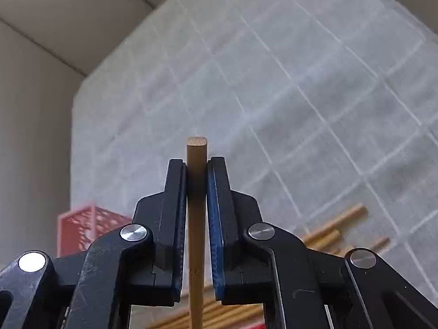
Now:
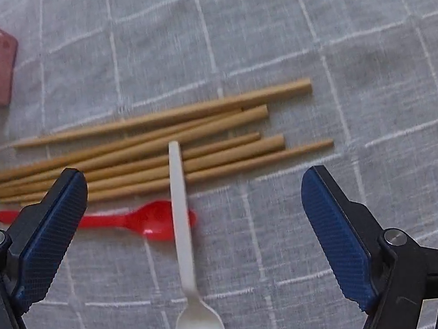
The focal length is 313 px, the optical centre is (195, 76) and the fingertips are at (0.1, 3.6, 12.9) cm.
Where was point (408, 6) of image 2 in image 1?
[418, 119]
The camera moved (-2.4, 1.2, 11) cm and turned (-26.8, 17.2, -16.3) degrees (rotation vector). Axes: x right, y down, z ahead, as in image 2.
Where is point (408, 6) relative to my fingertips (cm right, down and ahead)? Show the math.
Same point in image 1: (418, 119)
Lens distortion: large, but it has little effect on this depth
Corrected for the turn = (418, 119) rotated by (26.8, -17.2, 16.3) degrees = (301, 16)
Parallax in x = 301 − 408 = -107 px
Pixels from centre = 301 − 195 = 106 px
Depth = (focal length × move right − pixels from centre × move ahead) / parallax = (313 × (-2.4) − 106 × 11) / (-107) = (-751.2 − 1166) / (-107) = -1917.2 / (-107) = 17.9 cm
Right of the camera ≈ 15.0 cm
Down from the camera ≈ -4.9 cm
Offset = (right, down, depth) − fingertips = (15.0, -4.9, 17.9) − (0.1, 3.6, 12.9) = (14.9, -8.5, 5.0) cm
Would closing now pinch that exact spot? no
